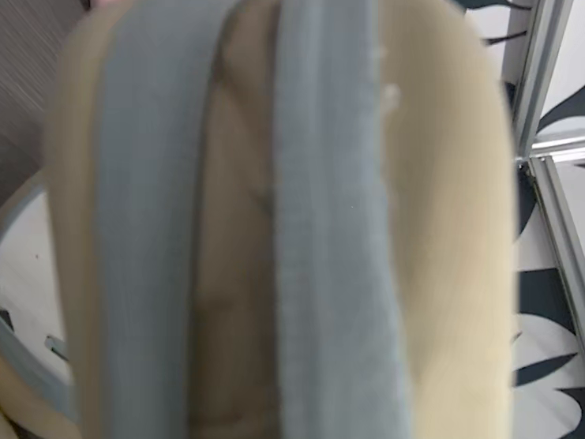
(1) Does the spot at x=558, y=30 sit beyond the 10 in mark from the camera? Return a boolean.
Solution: True
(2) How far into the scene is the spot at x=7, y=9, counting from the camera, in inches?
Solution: Approximately 12.0 in.
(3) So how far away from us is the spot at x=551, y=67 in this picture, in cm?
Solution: It's 64.1 cm away.
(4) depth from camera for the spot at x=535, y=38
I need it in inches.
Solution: Somewhere near 23.9 in.
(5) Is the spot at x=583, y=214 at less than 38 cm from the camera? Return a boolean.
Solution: False
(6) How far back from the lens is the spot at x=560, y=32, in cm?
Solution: Roughly 59.0 cm from the viewpoint.
